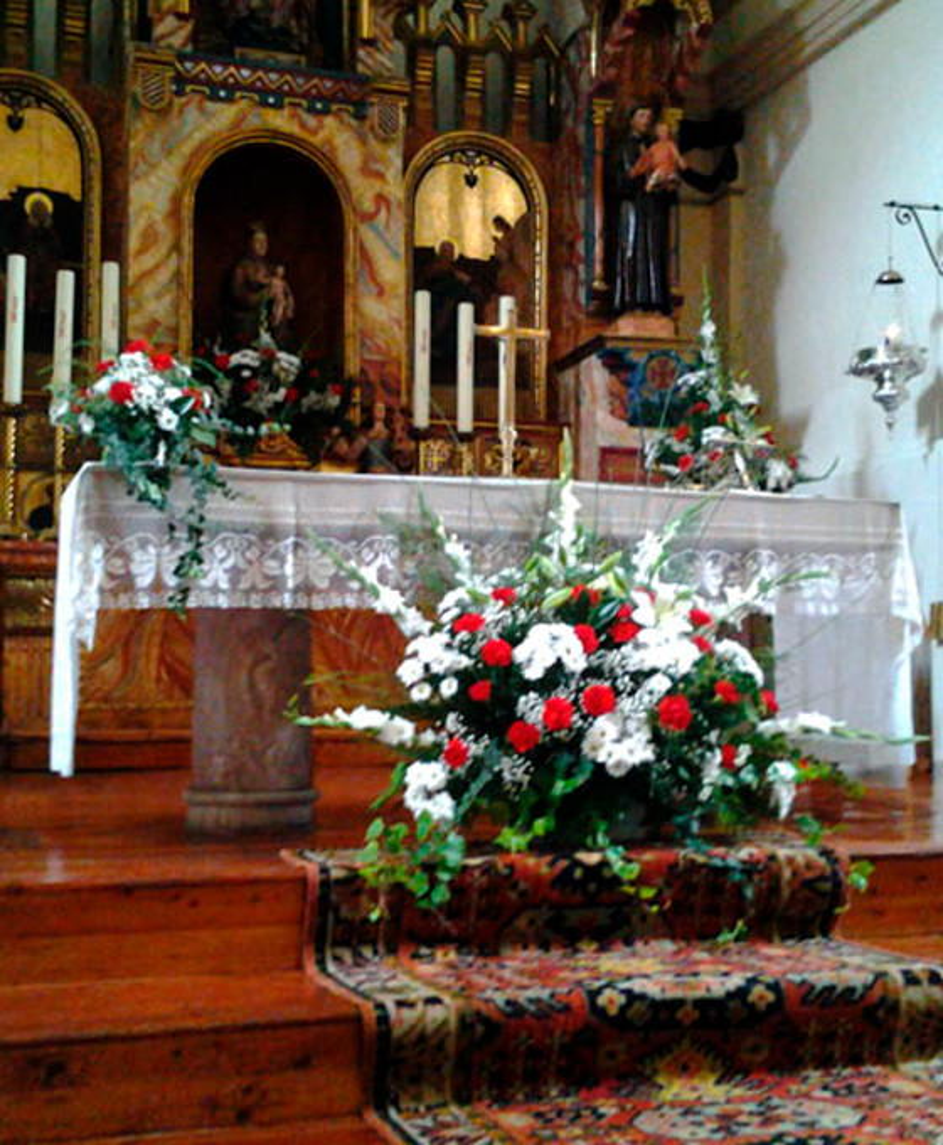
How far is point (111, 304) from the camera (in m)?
5.965
